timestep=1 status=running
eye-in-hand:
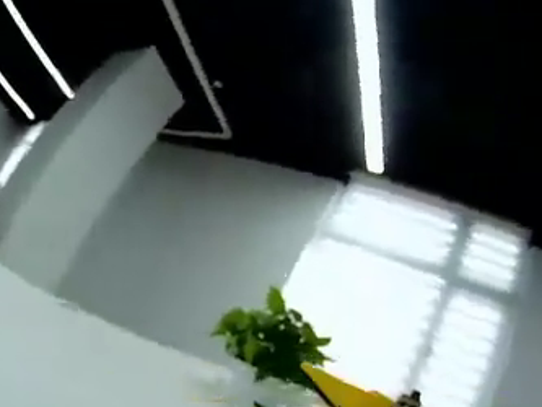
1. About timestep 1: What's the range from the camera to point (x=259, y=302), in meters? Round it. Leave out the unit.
2.6
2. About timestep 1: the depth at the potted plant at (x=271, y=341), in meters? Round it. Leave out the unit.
0.9
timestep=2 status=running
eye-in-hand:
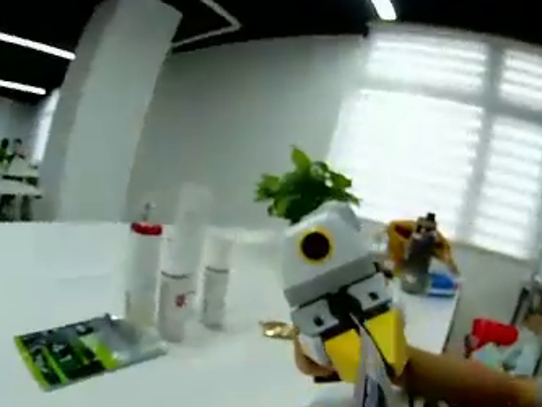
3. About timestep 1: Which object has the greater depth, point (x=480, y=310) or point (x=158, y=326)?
point (x=158, y=326)
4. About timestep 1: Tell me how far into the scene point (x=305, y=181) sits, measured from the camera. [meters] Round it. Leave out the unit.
3.1
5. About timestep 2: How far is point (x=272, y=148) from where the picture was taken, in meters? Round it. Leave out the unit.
3.0
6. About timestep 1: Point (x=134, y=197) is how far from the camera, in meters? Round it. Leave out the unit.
3.7
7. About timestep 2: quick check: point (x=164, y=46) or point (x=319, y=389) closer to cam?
point (x=319, y=389)
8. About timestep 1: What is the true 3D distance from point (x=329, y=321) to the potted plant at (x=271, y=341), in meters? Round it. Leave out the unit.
1.6
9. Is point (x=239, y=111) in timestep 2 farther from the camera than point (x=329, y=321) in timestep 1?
Yes
